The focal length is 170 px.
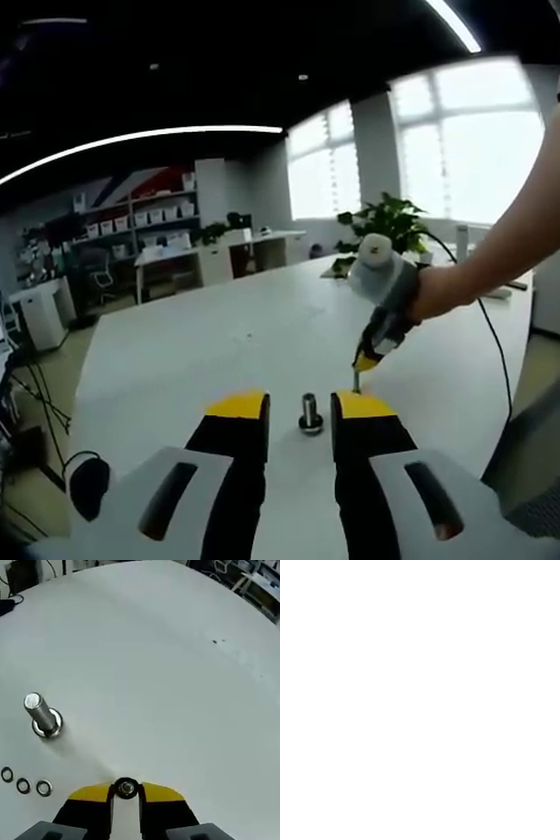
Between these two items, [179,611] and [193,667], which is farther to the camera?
[179,611]

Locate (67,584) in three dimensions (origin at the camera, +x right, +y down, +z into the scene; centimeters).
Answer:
(-19.1, -33.1, 37.5)

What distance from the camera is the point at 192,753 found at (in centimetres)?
20.4

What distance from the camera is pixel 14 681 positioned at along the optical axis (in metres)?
0.202

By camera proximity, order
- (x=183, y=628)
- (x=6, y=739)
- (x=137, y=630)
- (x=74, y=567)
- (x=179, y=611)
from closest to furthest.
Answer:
(x=6, y=739) < (x=137, y=630) < (x=183, y=628) < (x=179, y=611) < (x=74, y=567)

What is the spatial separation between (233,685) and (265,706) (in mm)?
88

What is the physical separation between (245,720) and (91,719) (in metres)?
0.240

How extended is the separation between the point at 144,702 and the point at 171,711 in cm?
3.8

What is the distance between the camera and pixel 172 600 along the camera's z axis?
40.3 cm

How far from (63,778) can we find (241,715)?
0.277 m

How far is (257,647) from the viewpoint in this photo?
15.47 inches

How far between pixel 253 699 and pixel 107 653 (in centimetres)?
27.6

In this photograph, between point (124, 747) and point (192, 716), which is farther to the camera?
point (192, 716)

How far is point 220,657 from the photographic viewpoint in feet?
1.027

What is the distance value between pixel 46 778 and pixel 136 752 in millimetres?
107

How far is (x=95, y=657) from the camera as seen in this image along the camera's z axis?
0.248 m

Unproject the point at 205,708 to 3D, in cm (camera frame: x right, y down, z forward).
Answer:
(9.6, 1.2, 24.2)

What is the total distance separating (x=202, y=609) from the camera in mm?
416

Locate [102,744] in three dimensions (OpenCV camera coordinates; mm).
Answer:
(-42, 50, 188)

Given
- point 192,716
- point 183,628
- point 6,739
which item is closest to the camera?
point 6,739

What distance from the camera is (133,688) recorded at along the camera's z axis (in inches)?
9.17

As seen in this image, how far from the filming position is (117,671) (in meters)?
0.242

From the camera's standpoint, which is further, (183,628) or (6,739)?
(183,628)
